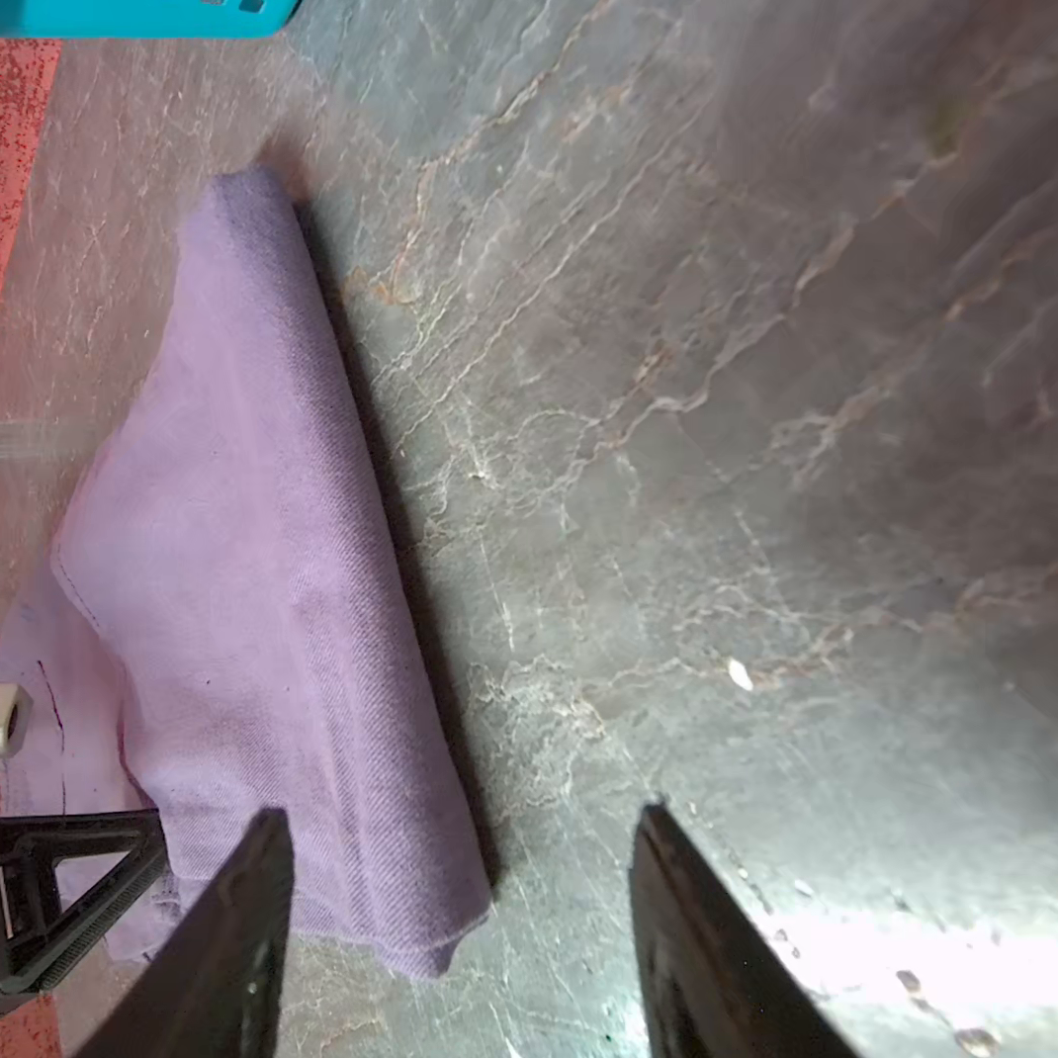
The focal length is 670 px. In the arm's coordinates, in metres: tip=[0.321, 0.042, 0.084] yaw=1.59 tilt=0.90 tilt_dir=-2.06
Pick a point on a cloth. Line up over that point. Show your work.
Cloth: pixel (209, 639)
Going straight down, the gripper lands at: (708, 710)
Error right in the picture ≈ -0.220 m
Error up in the picture ≈ -0.031 m (as if seen from straight overhead; perspective puts the point's pixel above the landing spot)
Picture right, in the arm's axes = (cos(yaw), sin(yaw)) = (cos(1.59), sin(1.59)) = (-0.019, 1.000)
Picture up, in the arm's axes = (-sin(yaw), cos(yaw)) = (-1.000, -0.019)
Move = error right · picture right + error up · picture up = -0.220 · (-0.019, 1.000) + (-0.031) · (-1.000, -0.019) = (0.035, -0.219) m
Goal = tip + move = (0.321, 0.042) + (0.035, -0.219) = (0.356, -0.177) m
Length of the move = √(0.035² + (-0.219)²) = 0.222 m
Lined up before moving (within 0.02 m)? 0.222 ≥ 0.02, so no
